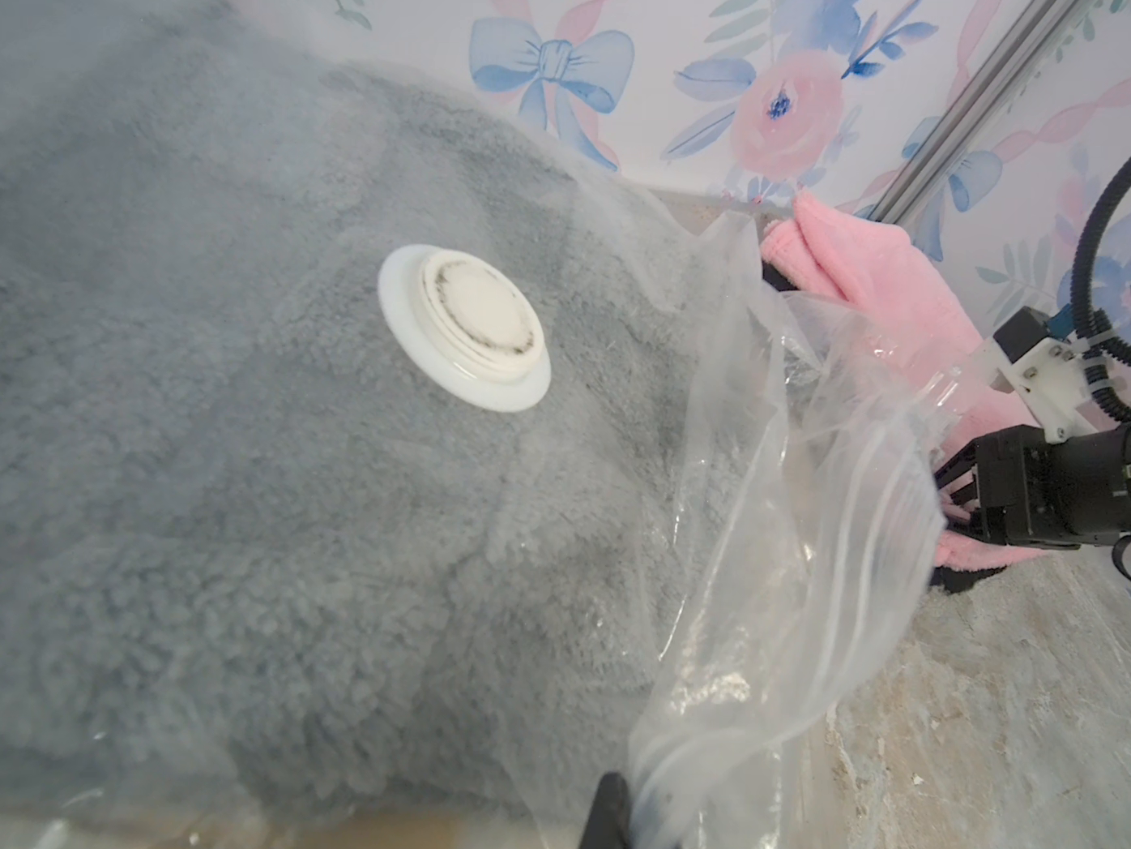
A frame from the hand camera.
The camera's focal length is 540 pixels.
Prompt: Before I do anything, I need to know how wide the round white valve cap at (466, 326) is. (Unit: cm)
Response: 5.9

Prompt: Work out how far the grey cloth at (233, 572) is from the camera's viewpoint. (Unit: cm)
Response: 10.6

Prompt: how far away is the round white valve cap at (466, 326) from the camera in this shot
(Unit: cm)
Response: 15.7

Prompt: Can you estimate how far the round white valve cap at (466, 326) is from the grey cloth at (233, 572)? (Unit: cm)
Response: 8.3

